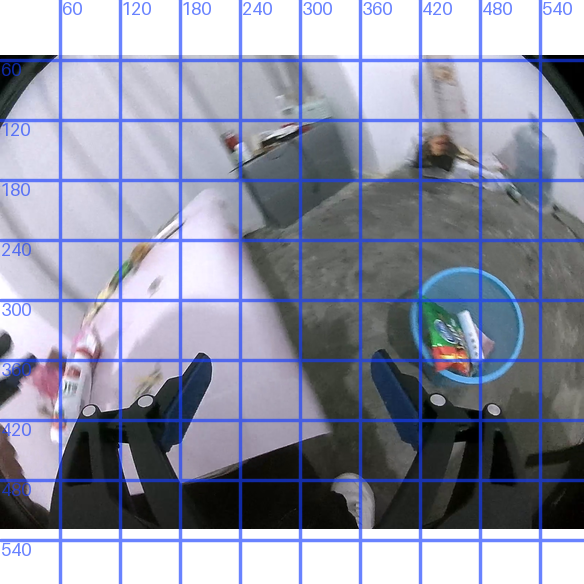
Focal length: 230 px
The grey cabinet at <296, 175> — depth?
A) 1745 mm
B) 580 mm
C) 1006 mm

C

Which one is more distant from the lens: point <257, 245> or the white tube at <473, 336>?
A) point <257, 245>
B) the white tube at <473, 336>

A

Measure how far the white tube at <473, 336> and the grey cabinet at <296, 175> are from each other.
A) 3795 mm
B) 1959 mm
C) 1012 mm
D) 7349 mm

C

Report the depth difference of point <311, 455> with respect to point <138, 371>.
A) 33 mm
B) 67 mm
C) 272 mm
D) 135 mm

C

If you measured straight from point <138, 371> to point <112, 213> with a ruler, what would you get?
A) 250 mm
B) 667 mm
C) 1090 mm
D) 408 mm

C

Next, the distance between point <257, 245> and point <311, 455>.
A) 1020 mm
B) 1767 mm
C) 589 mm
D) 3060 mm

A

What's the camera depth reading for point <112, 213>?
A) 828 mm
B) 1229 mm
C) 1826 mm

A

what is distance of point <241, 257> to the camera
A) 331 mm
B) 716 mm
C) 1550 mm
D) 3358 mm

A

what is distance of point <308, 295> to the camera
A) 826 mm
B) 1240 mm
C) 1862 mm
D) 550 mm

A

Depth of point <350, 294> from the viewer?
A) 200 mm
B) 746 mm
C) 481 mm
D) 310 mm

B

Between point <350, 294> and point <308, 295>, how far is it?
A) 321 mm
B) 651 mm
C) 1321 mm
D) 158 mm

D

